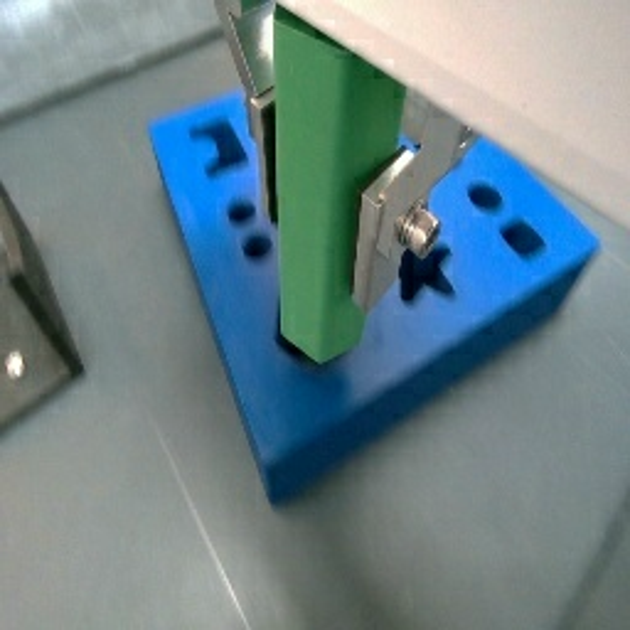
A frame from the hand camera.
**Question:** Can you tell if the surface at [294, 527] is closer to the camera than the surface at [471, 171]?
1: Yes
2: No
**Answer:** 1

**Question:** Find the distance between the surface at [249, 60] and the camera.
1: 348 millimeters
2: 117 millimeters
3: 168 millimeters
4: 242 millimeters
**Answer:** 2

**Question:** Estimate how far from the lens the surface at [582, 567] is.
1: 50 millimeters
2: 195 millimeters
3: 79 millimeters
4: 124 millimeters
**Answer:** 2

